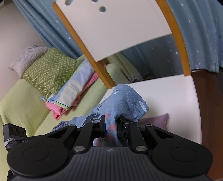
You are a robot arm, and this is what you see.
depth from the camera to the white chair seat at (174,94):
26.3 cm.
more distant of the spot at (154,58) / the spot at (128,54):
The spot at (128,54).
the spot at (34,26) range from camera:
85.1 cm.
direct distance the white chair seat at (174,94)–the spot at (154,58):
59.5 cm.
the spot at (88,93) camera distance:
63.7 cm.
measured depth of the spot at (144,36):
27.1 cm.
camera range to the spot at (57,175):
3.3 cm.
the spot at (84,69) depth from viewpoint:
67.7 cm.
